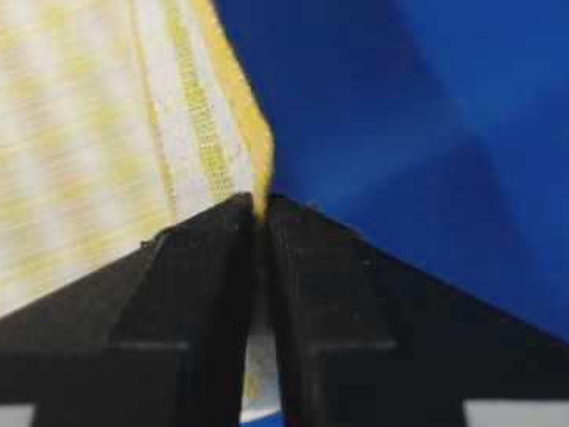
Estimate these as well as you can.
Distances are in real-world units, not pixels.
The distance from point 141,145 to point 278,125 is 1.2 inches.
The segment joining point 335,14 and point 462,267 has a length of 2.5 inches.
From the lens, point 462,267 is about 8.3 inches away.
